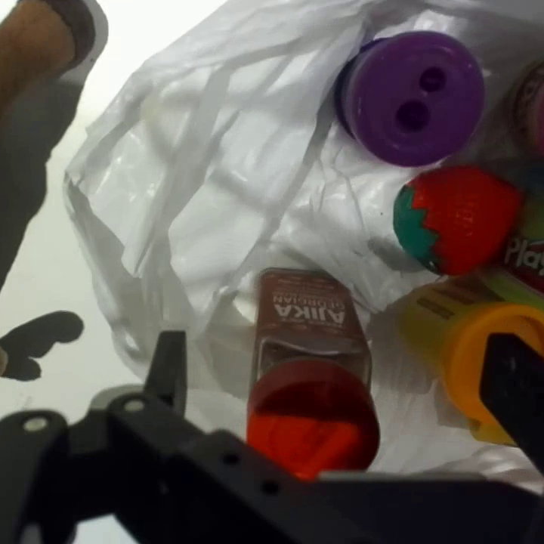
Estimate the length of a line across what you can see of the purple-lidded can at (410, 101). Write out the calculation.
True span ~ 4.5 cm
Edges: (401, 33), (420, 166)
Span in the image = sqrt((420 - 401)**2 + (166 - 33)**2) = 134 px
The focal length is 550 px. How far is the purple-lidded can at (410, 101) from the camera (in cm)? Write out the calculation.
Depth = focal length * true span / span in the image = 550 * 4.5 / 134 = 18.5 cm
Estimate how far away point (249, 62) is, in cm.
20.6
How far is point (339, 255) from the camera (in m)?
0.26
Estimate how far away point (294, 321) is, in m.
0.21
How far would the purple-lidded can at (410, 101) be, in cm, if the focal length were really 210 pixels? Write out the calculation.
Depth = focal length * true span / span in the image = 210 * 4.5 / 134 = 7.1 cm
